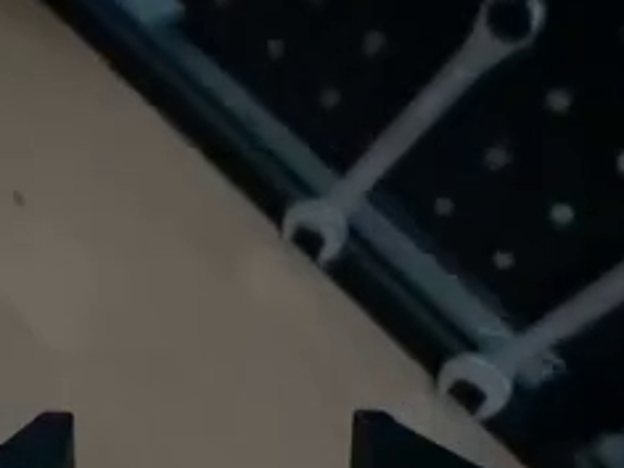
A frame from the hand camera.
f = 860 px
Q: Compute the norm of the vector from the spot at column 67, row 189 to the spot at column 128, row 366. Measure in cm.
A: The distance from the spot at column 67, row 189 to the spot at column 128, row 366 is 8.3 centimeters.
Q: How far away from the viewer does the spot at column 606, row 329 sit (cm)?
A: Relative to the camera, the spot at column 606, row 329 sits at a depth of 35.6 centimeters.
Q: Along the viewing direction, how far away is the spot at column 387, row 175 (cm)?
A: The depth of the spot at column 387, row 175 is 37.5 centimeters.
